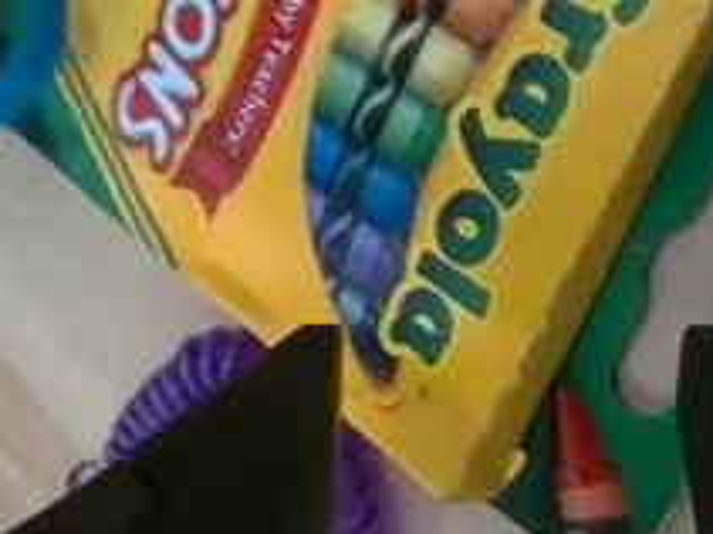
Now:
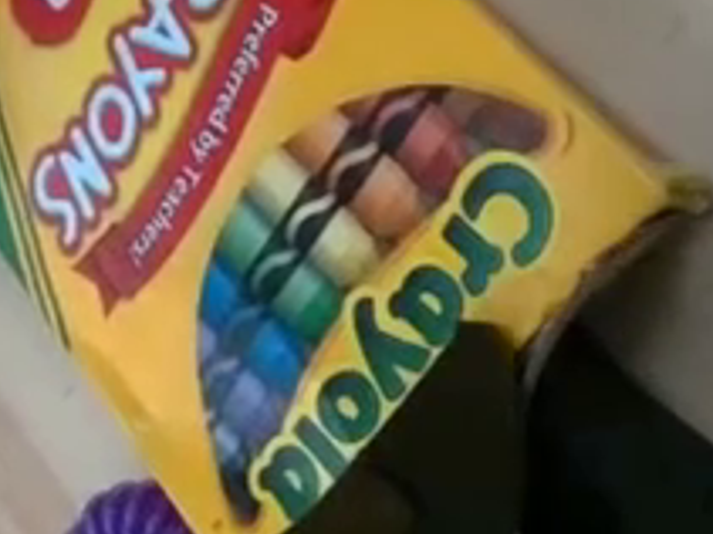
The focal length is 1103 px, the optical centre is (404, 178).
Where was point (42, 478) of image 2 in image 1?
[53, 436]
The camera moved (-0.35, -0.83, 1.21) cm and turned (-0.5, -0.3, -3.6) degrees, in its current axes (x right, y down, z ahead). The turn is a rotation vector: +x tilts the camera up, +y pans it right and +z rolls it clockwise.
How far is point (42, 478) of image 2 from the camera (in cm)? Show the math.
Match in image 1: (53, 436)
Lens distortion: small
With the camera's turn undone = (53, 436) rotated by (0.5, 0.3, 3.6) degrees = (45, 403)
Shift in y = 403 - 478 = -75 px
Pixels from centre = 403 - 178 = 225 px
Depth = (focal length * move down - pixels from centre * move ahead) / shift = (1103 * (-0.83) - 225 * 1.21) / (-75) = (-915.49 - 272.25) / (-75) = -1187.74 / (-75) = 15.8 cm
